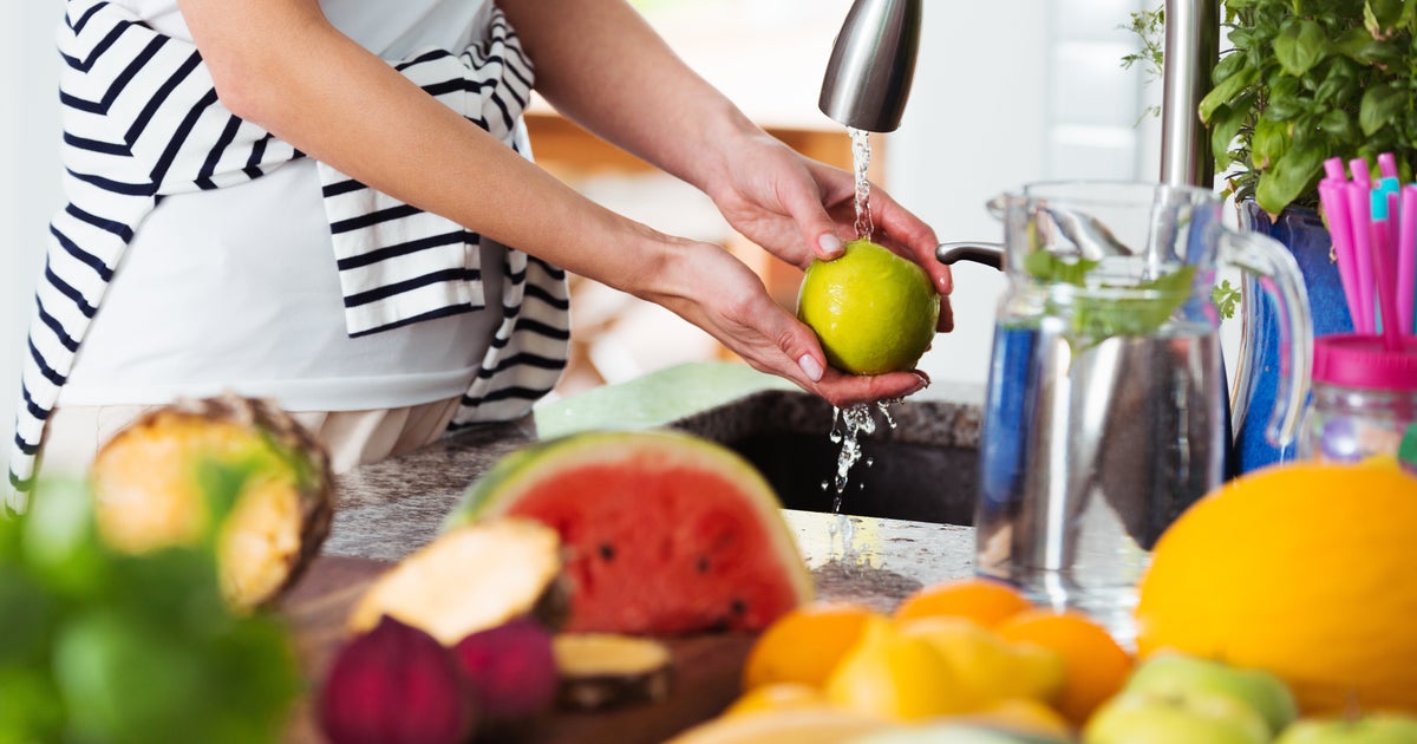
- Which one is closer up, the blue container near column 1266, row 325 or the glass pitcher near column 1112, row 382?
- The glass pitcher.
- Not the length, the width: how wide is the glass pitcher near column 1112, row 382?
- 164 millimeters.
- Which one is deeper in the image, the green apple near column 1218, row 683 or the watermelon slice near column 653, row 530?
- The watermelon slice.
